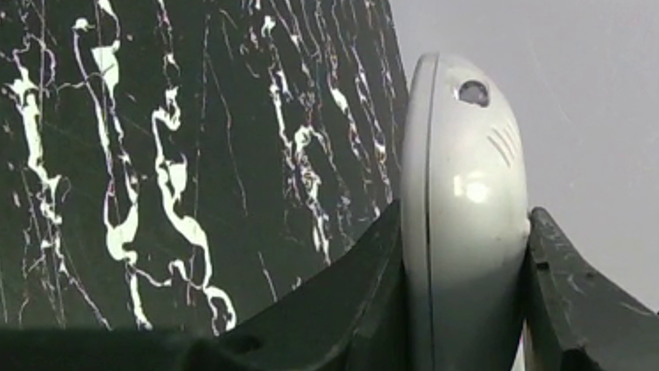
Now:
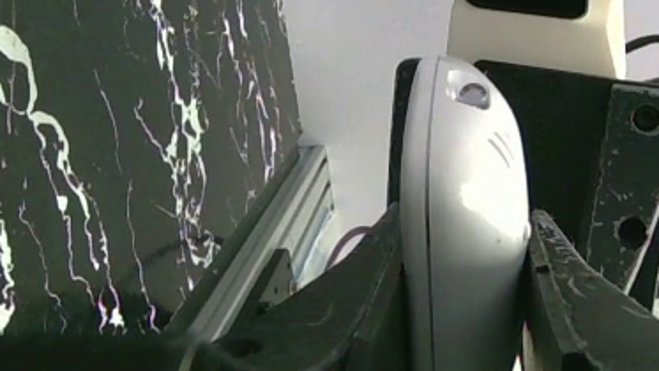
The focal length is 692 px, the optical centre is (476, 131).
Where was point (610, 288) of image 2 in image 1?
on the gripper
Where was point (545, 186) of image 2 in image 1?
hidden
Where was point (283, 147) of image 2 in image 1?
hidden
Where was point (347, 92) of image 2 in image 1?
hidden
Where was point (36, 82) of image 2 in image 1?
[211, 262]
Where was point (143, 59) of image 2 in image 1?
[302, 243]
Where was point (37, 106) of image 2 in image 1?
[212, 282]
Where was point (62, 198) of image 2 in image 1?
hidden
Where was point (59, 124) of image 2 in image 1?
[228, 298]
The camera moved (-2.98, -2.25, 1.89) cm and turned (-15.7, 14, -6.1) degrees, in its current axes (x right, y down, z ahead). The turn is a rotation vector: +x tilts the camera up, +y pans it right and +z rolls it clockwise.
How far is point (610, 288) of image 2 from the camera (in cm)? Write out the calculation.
Same point in image 1: it moves with the camera, so can't triangulate
Depth by eye: about 9.8 cm
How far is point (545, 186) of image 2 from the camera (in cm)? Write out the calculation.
Same point in image 1: hidden, so can't triangulate
Depth by eye: about 20.8 cm
